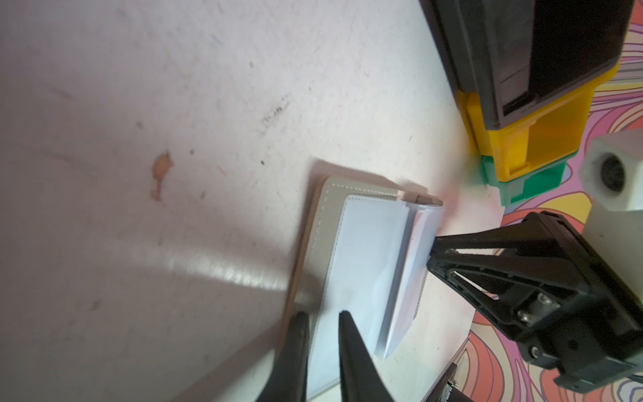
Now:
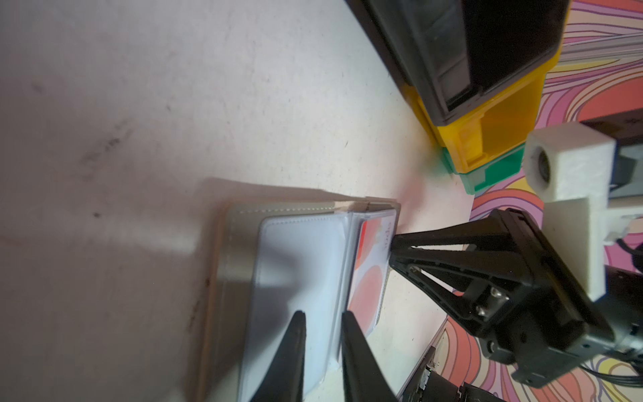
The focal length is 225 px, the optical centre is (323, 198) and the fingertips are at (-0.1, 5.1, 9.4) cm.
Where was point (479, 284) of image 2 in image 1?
[524, 290]
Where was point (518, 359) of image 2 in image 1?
[567, 366]
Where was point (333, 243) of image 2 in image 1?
[394, 228]
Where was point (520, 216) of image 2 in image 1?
[559, 221]
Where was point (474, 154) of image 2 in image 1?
[517, 163]
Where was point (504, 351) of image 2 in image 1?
[549, 358]
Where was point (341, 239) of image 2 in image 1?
[399, 225]
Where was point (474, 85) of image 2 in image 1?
[530, 93]
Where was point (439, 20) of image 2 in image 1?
[509, 32]
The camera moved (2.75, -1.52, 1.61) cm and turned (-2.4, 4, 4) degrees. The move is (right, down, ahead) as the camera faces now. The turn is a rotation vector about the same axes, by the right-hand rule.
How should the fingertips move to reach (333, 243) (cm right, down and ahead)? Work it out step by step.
In image 1: (394, 228)
Lens distortion: small
Without the rotation = (394, 228) rotated by (2.4, -4, -4) degrees = (378, 214)
Parallax in x = 378 - 333 = 45 px
Pixels from centre = 378 - 323 = 55 px
Depth = (focal length · move right - pixels from centre · move ahead) / parallax = (225 · 2.75 - 55 · 1.61) / 45 = (618.75 - 88.55) / 45 = 530.2 / 45 = 11.8 cm
Right of the camera ≈ 0.5 cm
Down from the camera ≈ 2.2 cm
From the fingertips = (right, down, depth) - fingertips = (0.5, 2.2, 11.8) - (-0.1, 5.1, 9.4) = (0.6, -2.9, 2.4) cm
Would closing now pinch that exact spot? no
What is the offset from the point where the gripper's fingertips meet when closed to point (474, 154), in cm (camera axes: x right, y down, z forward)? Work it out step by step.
In image 1: (517, 163)
Lens distortion: small
Without the rotation = (517, 163) rotated by (2.4, -4, -4) degrees = (490, 143)
Parallax in x = 490 - 474 = 16 px
Pixels from centre = 490 - 323 = 167 px
Depth = (focal length · move right - pixels from centre · move ahead) / parallax = (225 · 2.75 - 167 · 1.61) / 16 = (618.75 - 268.87) / 16 = 349.88 / 16 = 21.9 cm
Right of the camera ≈ 14.8 cm
Down from the camera ≈ -3.9 cm
From the fingertips = (right, down, depth) - fingertips = (14.8, -3.9, 21.9) - (-0.1, 5.1, 9.4) = (14.9, -9.0, 12.5) cm
Would closing now pinch that exact spot? no
